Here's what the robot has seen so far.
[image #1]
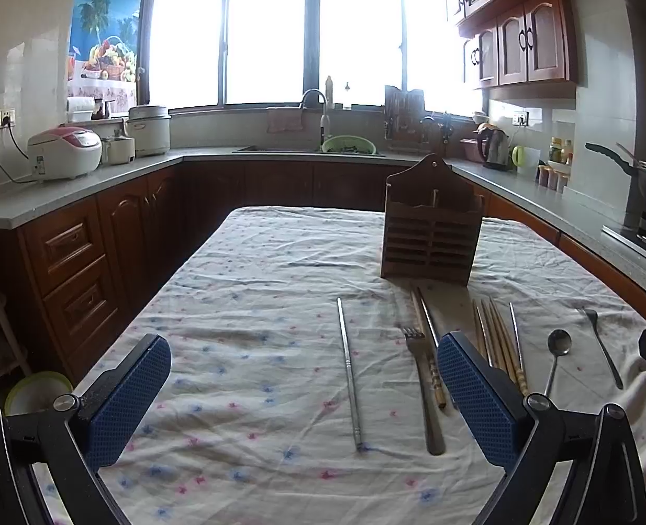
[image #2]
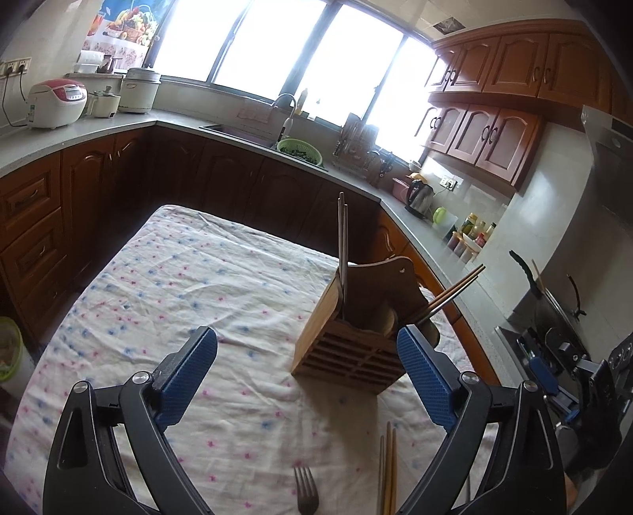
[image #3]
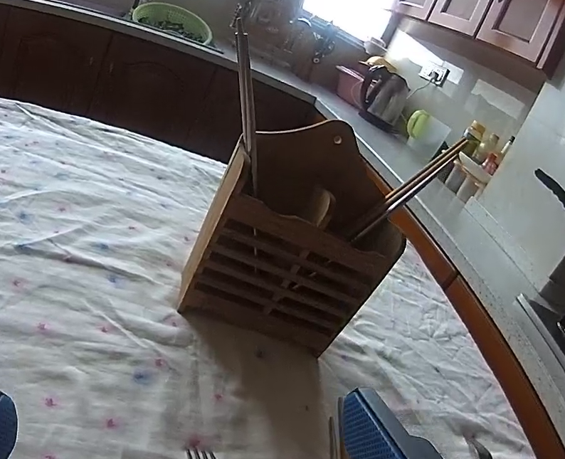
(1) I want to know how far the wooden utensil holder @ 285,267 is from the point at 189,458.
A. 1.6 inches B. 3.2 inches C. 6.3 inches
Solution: C
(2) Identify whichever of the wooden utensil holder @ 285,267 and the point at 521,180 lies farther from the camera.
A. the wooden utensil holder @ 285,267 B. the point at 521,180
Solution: B
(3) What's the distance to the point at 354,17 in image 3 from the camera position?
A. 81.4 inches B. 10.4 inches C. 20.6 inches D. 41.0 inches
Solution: A
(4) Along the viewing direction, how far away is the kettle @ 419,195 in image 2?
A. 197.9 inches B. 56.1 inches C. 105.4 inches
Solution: B
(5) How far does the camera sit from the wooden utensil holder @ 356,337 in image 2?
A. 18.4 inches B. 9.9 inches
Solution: B
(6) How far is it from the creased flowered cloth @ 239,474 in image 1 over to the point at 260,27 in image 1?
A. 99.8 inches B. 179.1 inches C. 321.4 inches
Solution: A
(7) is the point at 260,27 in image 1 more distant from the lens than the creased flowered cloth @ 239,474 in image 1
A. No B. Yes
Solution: B
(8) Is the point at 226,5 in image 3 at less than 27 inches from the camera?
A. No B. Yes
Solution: A
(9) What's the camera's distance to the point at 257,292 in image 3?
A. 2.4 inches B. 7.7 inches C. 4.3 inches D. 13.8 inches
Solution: D
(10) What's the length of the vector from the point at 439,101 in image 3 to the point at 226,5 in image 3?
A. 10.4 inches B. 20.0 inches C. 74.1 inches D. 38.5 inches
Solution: D
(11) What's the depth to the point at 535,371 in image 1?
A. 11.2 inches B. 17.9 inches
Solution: A
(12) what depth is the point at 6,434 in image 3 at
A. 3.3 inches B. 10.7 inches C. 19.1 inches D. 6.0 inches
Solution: A
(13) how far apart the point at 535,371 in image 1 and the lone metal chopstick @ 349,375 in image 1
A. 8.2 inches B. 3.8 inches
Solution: A
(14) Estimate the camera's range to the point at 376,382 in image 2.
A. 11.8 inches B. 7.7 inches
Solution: A
